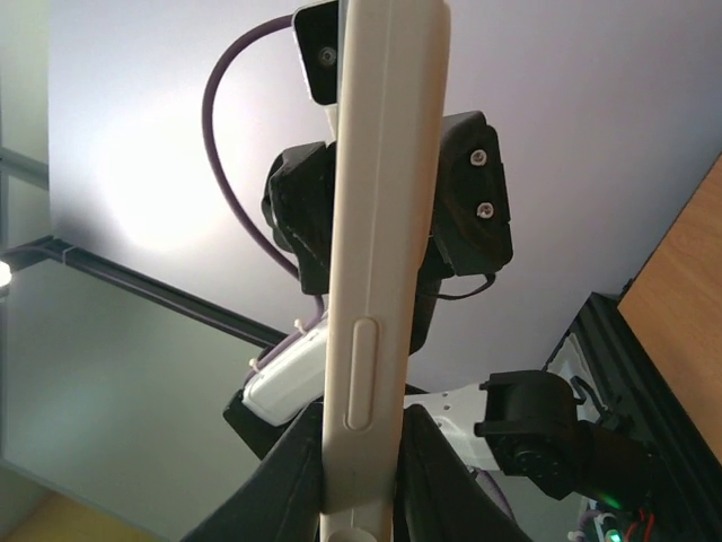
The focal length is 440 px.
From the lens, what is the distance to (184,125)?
68.5cm

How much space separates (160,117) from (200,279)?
28.1cm

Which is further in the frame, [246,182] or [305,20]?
[246,182]

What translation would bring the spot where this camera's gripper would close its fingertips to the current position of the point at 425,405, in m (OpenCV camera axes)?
(0.060, 0.097, 0.322)

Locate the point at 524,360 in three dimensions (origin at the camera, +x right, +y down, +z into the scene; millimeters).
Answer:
(265, 149, 714)

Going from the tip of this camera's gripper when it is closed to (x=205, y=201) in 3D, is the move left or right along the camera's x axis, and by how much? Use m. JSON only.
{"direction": "left", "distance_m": 0.258}

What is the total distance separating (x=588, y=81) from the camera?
54.0 cm

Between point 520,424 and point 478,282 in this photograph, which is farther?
point 478,282

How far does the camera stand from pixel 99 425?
1086mm

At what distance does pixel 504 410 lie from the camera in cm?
37.8

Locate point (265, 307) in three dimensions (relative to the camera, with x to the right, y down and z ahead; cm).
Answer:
(-17.0, 7.0, 79.3)

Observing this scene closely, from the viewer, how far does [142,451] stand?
1.085 m

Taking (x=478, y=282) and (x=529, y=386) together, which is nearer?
(x=529, y=386)

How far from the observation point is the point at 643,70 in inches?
20.56

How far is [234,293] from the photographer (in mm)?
796

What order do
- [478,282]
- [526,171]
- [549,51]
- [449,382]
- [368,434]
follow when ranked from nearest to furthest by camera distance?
[368,434]
[549,51]
[526,171]
[478,282]
[449,382]

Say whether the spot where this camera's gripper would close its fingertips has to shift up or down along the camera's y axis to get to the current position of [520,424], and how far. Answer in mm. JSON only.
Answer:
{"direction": "down", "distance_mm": 93}

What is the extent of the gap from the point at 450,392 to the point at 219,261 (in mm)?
506

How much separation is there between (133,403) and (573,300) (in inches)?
37.72

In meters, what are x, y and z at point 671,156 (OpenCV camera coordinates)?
(0.392, -0.141, 0.549)

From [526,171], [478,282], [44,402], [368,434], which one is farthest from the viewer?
[44,402]

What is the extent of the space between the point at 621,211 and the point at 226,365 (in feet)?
2.440

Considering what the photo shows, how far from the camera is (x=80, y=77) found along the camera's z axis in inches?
27.40

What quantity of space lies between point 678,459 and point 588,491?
0.254ft

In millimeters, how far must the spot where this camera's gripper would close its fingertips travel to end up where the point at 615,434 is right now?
379

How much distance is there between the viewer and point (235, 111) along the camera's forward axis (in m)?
0.656

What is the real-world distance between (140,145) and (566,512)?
792 mm
